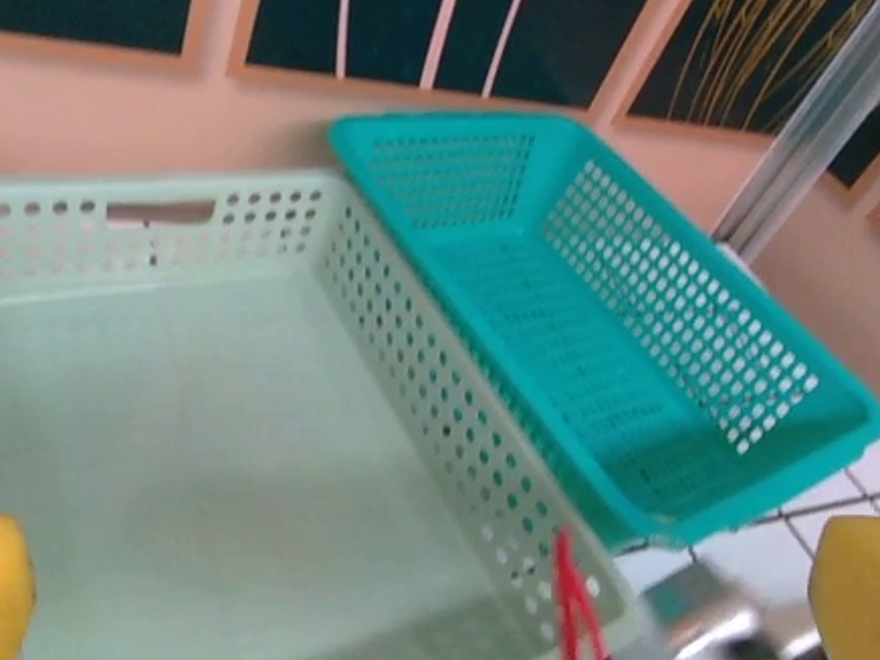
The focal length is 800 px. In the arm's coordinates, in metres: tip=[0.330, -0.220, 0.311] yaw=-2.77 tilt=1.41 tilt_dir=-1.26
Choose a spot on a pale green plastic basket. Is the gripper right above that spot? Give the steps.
Pale green plastic basket: pixel (289, 515)
Going straight down, the gripper lands: below the picture
Error right in the picture: about 0.035 m
Error up in the picture: about 0.208 m
Picture right, in the arm's axes = (cos(yaw), sin(yaw)) = (cos(-2.77), sin(-2.77)) = (-0.932, -0.363)
Picture up, in the arm's axes = (-sin(yaw), cos(yaw)) = (0.363, -0.932)
Move = error right * picture right + error up * picture up = 0.035 * (-0.932, -0.363) + 0.208 * (0.363, -0.932) = (0.043, -0.207) m
New position = tip + move = (0.330, -0.220) + (0.043, -0.207) = (0.373, -0.427) m
Distance to move = sqrt(0.043^2 + (-0.207)^2) = 0.211 m
Lined up (within 0.02 m)? 0.211 >= 0.02, so no
